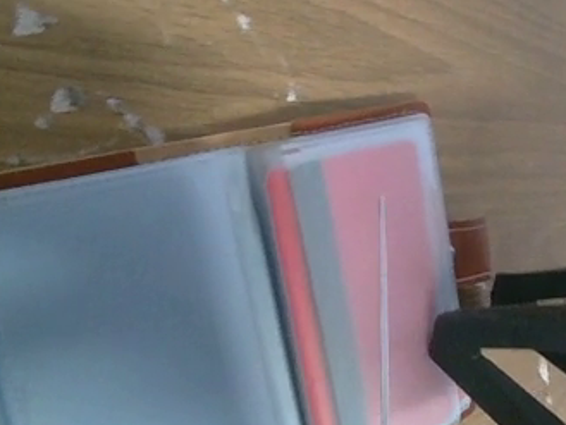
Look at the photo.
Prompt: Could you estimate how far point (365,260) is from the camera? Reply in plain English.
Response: Roughly 17.6 cm from the viewpoint.

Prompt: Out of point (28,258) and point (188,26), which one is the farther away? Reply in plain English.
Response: Point (188,26), I'd say.

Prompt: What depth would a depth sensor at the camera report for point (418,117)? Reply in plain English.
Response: About 19.4 cm from the camera.

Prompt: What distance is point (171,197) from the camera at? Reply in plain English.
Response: Approximately 14.3 cm.

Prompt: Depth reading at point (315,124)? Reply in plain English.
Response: Approximately 18.1 cm.

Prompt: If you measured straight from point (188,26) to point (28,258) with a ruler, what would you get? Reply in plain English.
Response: Looks like 6.6 cm.

